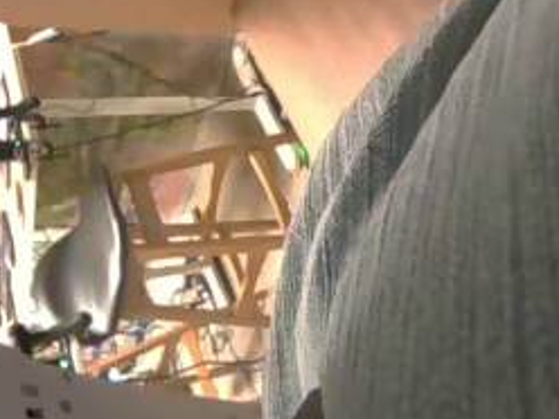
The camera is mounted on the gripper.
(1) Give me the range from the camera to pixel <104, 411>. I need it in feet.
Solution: It's roughly 1.0 ft from the lens.
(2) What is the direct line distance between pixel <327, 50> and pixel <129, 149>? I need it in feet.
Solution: About 6.6 ft apart.
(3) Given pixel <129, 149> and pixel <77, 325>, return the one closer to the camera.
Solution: Pixel <77, 325> is nearer the lens.
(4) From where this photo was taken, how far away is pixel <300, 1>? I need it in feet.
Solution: Depth: 2.3 ft.
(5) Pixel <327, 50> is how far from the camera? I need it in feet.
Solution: That's 2.1 ft.
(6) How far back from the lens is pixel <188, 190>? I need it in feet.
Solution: Estimated at 8.6 ft.
